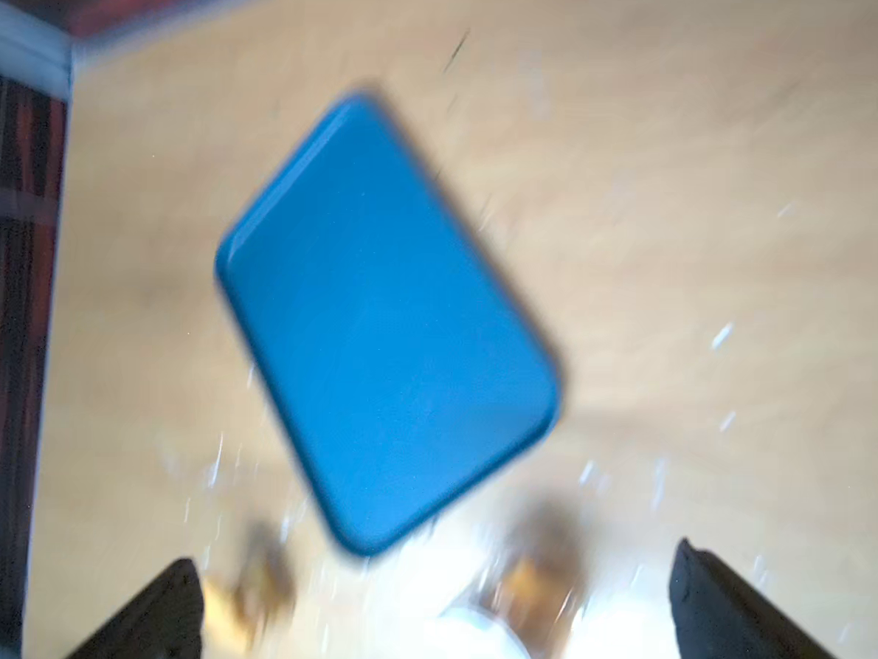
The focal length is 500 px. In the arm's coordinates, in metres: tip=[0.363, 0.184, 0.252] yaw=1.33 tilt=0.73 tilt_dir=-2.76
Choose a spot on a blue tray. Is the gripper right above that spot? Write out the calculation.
Blue tray: pixel (406, 370)
Where the gripper would land: (611, 429)
Gap right in the image ≈ -0.147 m
Gap up in the image ≈ 0.031 m
Image right, in the arm's axes = (cos(yaw), sin(yaw)) = (cos(1.33), sin(1.33)) = (0.238, 0.971)
Image up, in the arm's axes = (-sin(yaw), cos(yaw)) = (-0.971, 0.238)
Move = gap right × image right + gap up × image up = -0.147 × (0.238, 0.971) + 0.031 × (-0.971, 0.238) = (-0.065, -0.135) m
Target = tip + move = (0.363, 0.184) + (-0.065, -0.135) = (0.298, 0.049) m
Distance to move = √((-0.065)² + (-0.135)²) = 0.150 m
Lined up (within 0.02 m)? 0.150 ≥ 0.02, so no
